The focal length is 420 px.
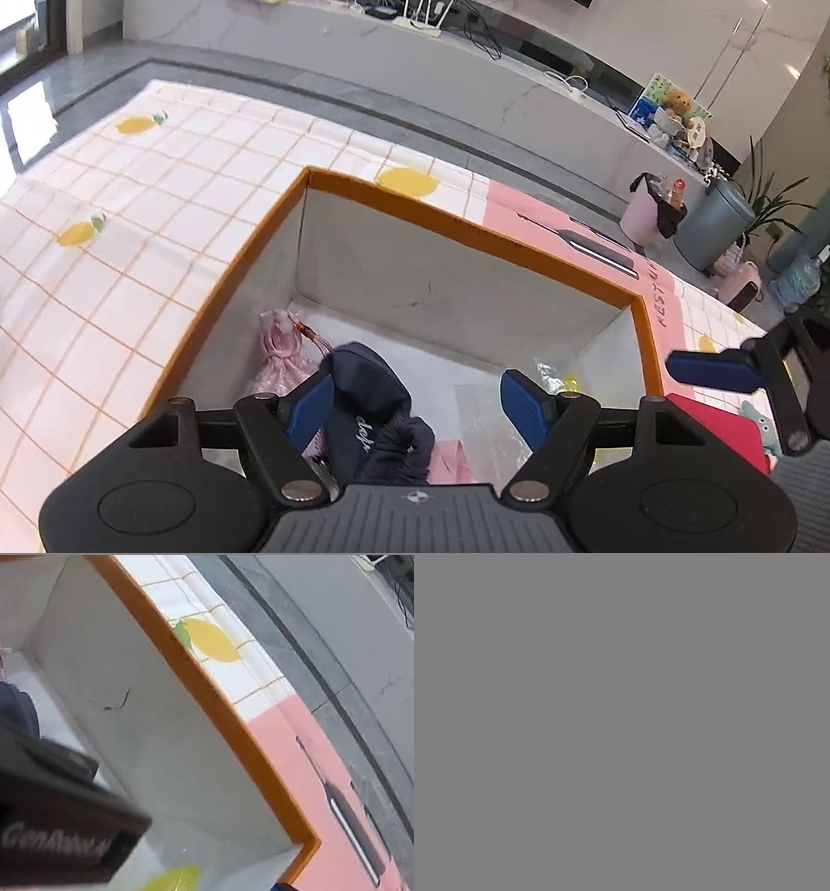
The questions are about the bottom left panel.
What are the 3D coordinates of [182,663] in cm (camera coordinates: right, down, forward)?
(-1.1, -2.9, 20.9)

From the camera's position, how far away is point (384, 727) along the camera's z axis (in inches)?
59.11

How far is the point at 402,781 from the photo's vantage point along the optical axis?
1.444m

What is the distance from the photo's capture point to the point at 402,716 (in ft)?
4.737

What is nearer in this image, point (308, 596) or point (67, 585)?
point (67, 585)

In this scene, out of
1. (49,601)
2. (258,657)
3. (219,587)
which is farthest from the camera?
(219,587)

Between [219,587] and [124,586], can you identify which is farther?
[219,587]

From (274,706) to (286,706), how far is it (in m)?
0.017

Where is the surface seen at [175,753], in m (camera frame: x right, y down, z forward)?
(-0.017, 0.016, 0.228)

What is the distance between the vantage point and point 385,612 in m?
1.368

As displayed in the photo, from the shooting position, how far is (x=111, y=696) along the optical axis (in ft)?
0.785

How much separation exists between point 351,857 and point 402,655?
3.883 feet

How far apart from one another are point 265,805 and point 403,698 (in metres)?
1.397

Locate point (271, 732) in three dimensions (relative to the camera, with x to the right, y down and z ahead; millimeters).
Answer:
(60, 8, 401)

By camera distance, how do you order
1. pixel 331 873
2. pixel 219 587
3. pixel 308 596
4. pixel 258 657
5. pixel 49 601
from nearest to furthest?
pixel 49 601
pixel 331 873
pixel 258 657
pixel 219 587
pixel 308 596

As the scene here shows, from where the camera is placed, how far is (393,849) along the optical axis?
1.223 metres

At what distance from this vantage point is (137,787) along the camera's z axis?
251 millimetres

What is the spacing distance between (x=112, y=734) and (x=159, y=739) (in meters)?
0.035

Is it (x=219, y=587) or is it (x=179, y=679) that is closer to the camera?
(x=179, y=679)

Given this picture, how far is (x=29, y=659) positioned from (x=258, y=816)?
179mm

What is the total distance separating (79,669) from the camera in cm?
24.7

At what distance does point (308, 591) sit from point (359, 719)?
0.492 metres

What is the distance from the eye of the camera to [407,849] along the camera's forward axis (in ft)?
4.202
